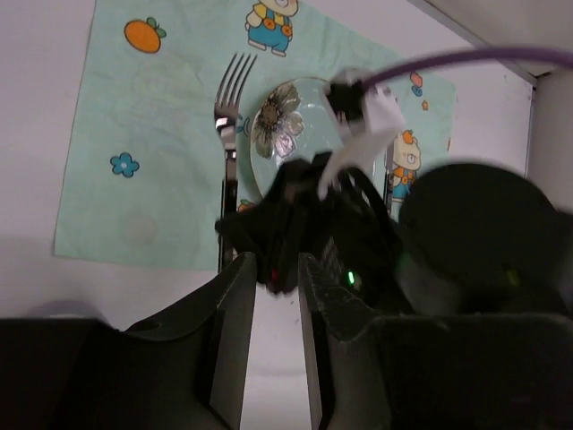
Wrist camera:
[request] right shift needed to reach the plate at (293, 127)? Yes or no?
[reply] Yes.
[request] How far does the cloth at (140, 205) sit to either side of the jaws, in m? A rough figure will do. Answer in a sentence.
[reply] Seen from the wrist camera, the cloth at (140, 205) is offset from the fingertips by 0.15 m to the left.
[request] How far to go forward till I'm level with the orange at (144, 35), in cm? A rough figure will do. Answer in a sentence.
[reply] To be level with the orange at (144, 35), the gripper must still advance 30 cm.
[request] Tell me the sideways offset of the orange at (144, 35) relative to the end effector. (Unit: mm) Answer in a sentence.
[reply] To line the gripper up with the orange at (144, 35), it needs to move 144 mm to the left.
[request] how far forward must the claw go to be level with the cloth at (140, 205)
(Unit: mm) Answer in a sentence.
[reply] Measured along the approach axis, the fingertips are short of the cloth at (140, 205) by 159 mm.
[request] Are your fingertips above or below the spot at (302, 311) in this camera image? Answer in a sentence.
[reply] The fingertips appear above the spot at (302, 311) in the camera image.
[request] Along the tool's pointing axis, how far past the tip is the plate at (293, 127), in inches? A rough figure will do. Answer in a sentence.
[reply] Ignoring sideways offset, the plate at (293, 127) is ahead of the fingertips along the gripper's axis by 12 in.
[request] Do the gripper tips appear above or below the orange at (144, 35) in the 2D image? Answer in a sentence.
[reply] The gripper tips appear below the orange at (144, 35) in the 2D image.
